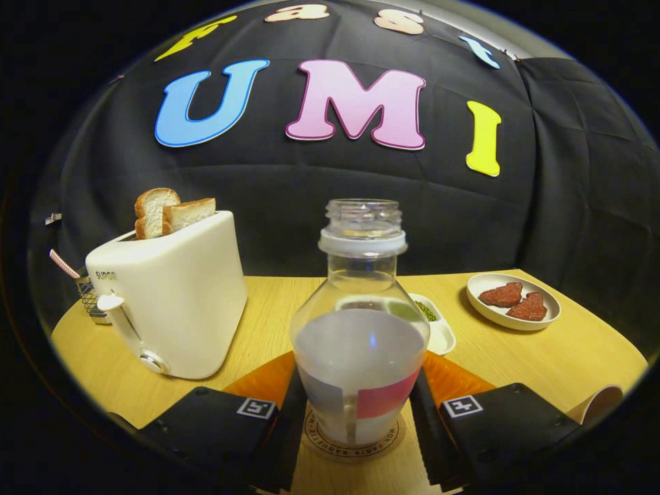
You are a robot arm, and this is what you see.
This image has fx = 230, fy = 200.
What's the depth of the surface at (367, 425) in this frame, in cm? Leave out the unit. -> 8.3
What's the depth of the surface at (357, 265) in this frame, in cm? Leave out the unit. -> 8.1
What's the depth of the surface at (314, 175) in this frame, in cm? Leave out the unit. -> 48.3
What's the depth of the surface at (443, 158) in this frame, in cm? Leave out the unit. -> 52.3
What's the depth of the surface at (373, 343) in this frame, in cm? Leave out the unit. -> 7.3
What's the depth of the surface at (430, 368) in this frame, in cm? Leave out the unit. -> 9.4
